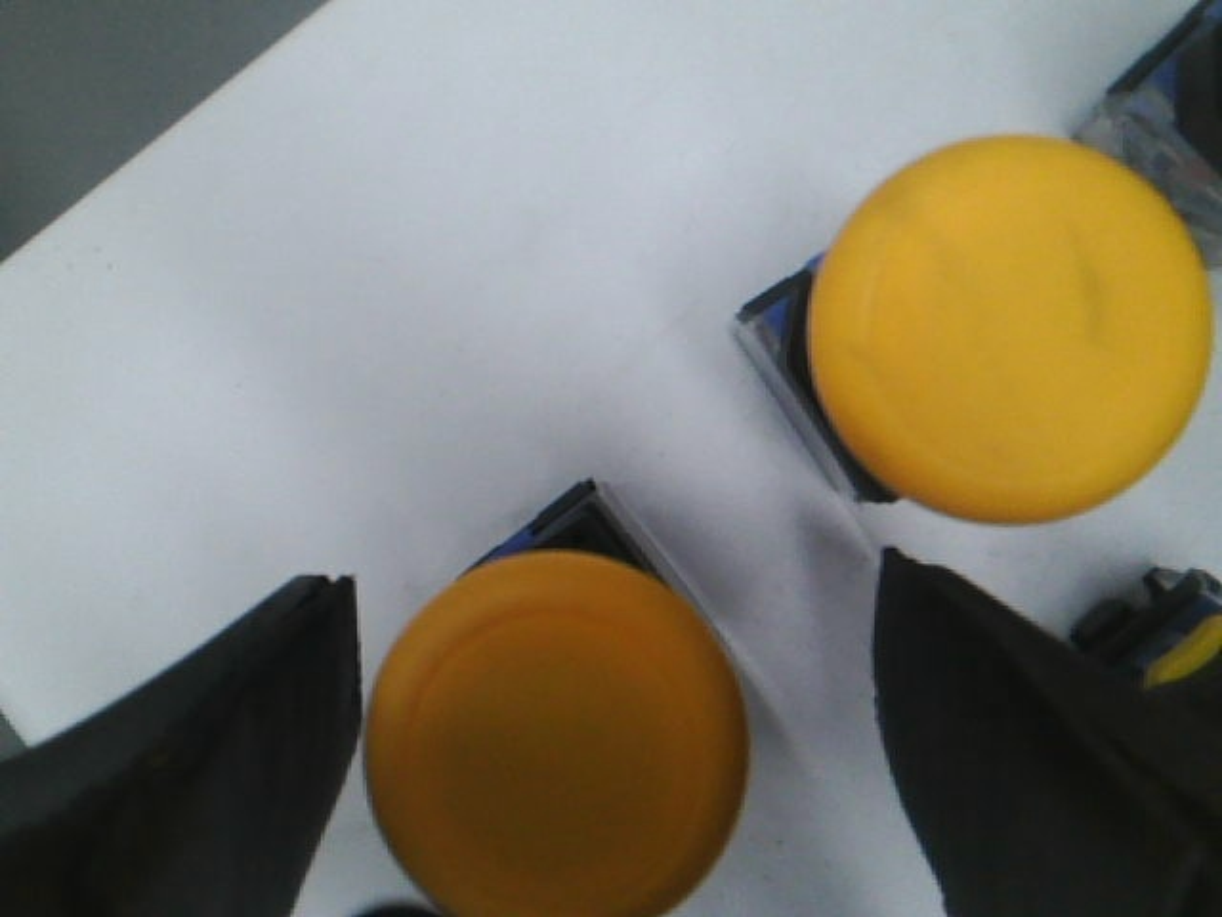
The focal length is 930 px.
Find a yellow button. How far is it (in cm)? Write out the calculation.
Position in the image: (552, 736)
Edge pixels: (408, 873), (707, 626)
Span in pixels = sqrt((707 - 408)**2 + (873 - 626)**2) = 388 px
Actual span ~ 3.8 cm
Distance from the camera = focal length * actual span / span in pixels = 930 * 3.8 / 388 = 9.1 cm
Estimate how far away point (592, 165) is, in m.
0.17
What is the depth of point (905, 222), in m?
0.09
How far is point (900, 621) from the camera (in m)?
0.11
